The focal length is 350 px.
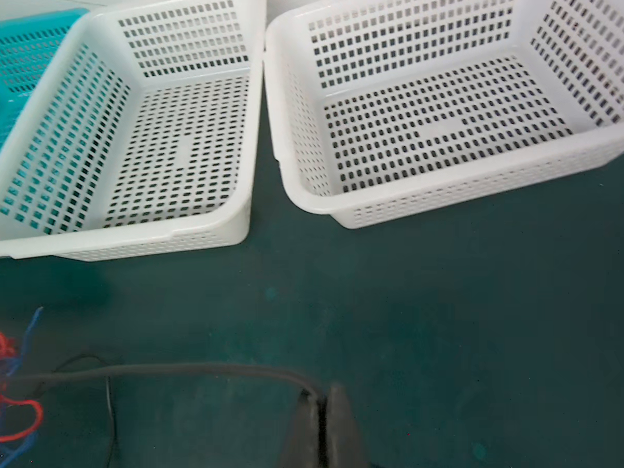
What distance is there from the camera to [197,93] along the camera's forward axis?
505mm

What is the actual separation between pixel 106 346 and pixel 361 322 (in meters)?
0.255

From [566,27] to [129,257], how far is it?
54.0 centimetres

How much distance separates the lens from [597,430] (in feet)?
0.833

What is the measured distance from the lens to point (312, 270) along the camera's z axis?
0.354m

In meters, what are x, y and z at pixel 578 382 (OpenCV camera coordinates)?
(0.203, 0.105, 0.268)

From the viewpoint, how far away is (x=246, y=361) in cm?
32.9

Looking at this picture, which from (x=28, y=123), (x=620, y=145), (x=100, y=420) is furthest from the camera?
(x=28, y=123)

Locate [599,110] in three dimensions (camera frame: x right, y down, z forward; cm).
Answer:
(29.0, -11.7, 33.6)

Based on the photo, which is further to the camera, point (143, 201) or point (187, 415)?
point (143, 201)

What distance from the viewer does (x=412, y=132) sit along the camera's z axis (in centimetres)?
39.6

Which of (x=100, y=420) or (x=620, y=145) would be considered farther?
(x=100, y=420)

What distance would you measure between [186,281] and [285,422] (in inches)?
6.53

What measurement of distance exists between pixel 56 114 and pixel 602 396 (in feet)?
1.902

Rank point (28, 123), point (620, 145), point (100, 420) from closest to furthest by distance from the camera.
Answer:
1. point (620, 145)
2. point (100, 420)
3. point (28, 123)

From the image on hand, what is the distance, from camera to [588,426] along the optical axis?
25.6cm

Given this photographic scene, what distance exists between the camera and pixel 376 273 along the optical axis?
338 mm

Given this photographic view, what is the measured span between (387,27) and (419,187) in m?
0.248

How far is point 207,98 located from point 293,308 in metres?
0.322

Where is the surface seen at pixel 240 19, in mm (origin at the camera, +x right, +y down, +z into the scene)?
(-97, -275, 461)

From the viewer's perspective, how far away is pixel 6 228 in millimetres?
330

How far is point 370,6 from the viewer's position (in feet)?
1.252
